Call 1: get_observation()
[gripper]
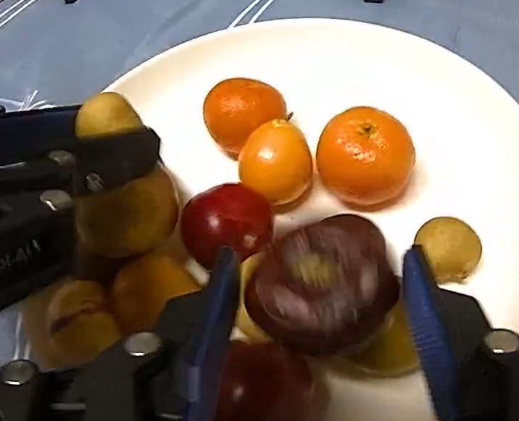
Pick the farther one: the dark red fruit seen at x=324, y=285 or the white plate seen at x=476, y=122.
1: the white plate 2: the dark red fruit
1
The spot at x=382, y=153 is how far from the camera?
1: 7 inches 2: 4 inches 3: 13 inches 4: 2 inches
1
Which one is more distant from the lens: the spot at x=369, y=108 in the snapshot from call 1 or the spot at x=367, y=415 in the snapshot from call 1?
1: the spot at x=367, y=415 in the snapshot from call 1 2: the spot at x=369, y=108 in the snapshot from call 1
2
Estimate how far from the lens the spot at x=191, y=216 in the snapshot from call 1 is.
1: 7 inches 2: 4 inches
1
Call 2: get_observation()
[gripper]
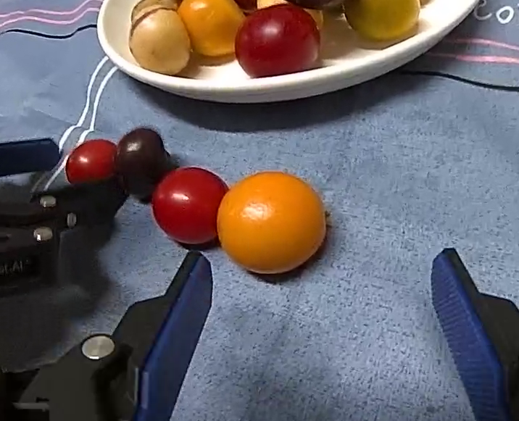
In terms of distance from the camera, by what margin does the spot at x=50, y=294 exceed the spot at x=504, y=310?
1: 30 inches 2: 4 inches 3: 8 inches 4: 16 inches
2
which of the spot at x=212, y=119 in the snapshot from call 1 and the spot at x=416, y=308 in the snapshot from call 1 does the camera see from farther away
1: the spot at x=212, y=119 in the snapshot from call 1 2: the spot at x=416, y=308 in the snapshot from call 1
1
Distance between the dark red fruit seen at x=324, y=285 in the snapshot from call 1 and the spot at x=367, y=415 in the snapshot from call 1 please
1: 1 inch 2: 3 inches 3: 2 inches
2
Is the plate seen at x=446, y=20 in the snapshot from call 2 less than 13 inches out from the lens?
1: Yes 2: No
1
